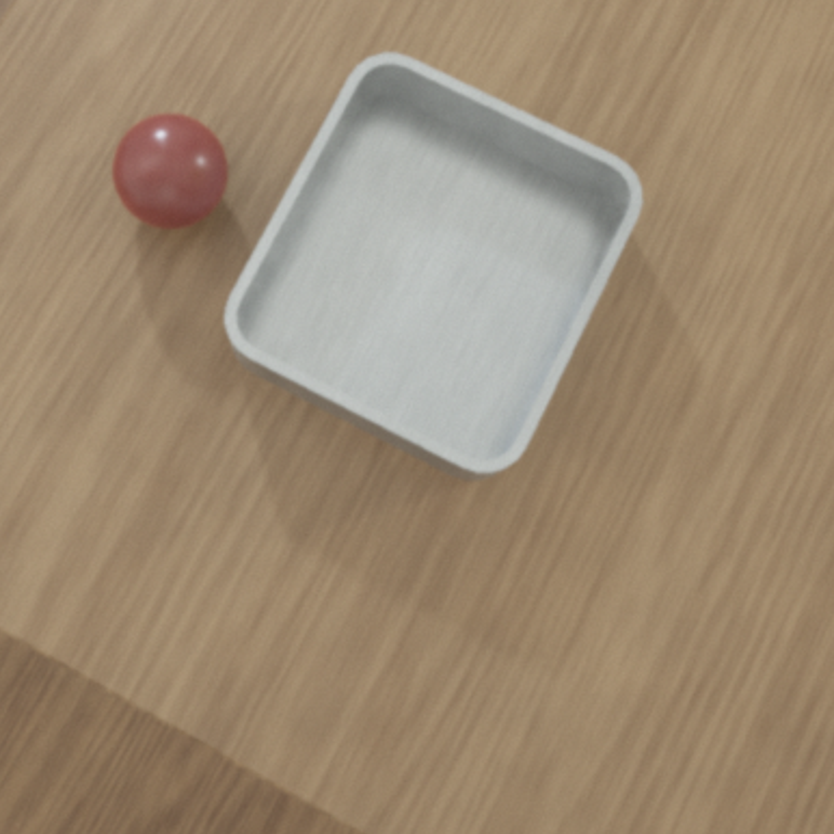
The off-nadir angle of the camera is 9 degrees.
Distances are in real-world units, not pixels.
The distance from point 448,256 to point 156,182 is 7.0 inches.
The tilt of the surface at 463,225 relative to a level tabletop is 0 degrees.
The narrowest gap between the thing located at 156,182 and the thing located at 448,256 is 1.4 inches.
